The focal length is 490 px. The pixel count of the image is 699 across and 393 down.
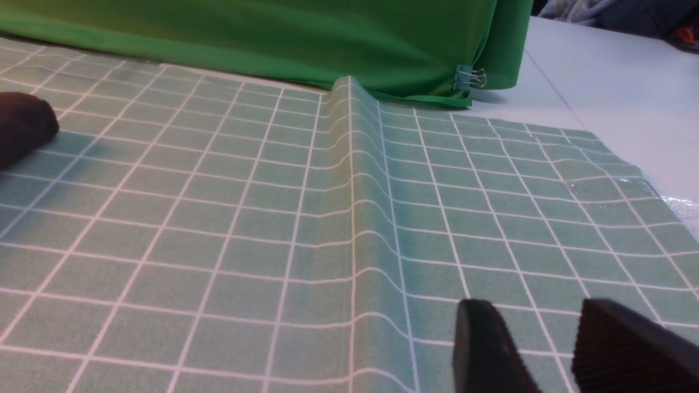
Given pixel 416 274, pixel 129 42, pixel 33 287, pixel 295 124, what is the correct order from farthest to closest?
pixel 129 42 → pixel 295 124 → pixel 416 274 → pixel 33 287

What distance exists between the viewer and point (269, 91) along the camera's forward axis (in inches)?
23.63

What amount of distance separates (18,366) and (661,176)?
2.070ft

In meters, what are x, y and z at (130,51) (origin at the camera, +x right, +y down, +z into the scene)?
(-0.289, -0.196, 0.629)

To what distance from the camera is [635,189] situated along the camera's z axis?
1.716 feet

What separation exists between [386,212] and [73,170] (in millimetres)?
266

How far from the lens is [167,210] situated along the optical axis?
38.8 cm

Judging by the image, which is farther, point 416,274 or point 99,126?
point 99,126

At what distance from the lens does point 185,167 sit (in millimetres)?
442

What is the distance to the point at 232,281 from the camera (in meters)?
0.333

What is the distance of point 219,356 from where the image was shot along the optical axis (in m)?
0.286

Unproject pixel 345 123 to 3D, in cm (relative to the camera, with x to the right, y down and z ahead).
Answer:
(-1.5, -8.7, 52.5)

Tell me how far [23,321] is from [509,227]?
0.368 metres

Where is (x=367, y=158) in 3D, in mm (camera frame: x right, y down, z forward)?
(8, -46, 473)

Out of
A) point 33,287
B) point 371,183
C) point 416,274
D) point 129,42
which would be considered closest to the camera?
point 33,287

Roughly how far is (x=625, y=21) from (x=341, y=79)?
0.913 m

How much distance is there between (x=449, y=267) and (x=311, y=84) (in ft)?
1.136

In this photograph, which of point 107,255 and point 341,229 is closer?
point 107,255

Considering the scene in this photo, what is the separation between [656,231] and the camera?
0.463 meters

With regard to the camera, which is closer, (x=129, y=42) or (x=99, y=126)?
(x=99, y=126)

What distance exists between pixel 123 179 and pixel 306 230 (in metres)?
0.163

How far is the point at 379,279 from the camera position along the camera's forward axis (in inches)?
13.73

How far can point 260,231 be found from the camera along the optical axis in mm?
381
